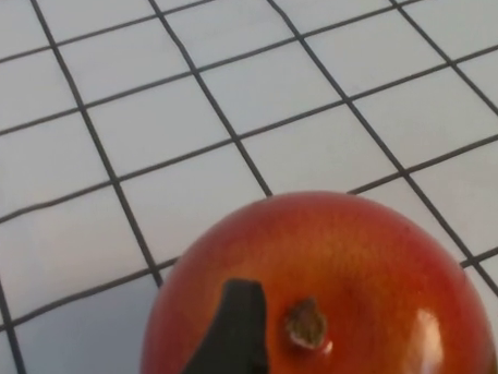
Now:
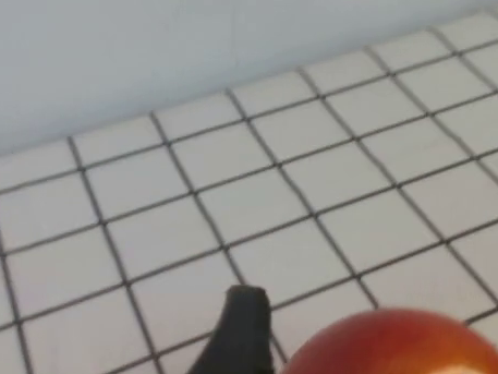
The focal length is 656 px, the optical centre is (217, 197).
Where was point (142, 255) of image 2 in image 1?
[100, 80]
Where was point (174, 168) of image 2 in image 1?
out of view
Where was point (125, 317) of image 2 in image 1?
[81, 142]
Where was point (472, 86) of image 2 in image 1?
out of view
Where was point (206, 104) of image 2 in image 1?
out of view
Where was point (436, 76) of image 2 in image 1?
out of view
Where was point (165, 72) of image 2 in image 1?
out of view
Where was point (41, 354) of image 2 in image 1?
out of view
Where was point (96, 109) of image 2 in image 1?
out of view
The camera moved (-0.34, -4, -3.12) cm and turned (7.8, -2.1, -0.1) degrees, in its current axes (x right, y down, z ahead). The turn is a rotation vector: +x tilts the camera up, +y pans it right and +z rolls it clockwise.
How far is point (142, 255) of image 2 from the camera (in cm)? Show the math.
In image 1: (100, 80)
Lens distortion: small
Without the rotation = (100, 80) rotated by (-7.8, 2.1, 0.1) degrees = (126, 171)
Disparity in y = 171 - 255 = -84 px
Pixels from centre = 171 - 197 = -26 px
Depth = (focal length * move down - pixels from centre * move ahead) / disparity = (656 * (-4) - (-26) * (-3.12)) / (-84) = (-2624 - 81.12) / (-84) = -2705.12 / (-84) = 32.2 cm
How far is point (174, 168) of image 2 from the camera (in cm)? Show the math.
In image 1: out of view, so can't triangulate
Depth by eye ~ 35.9 cm
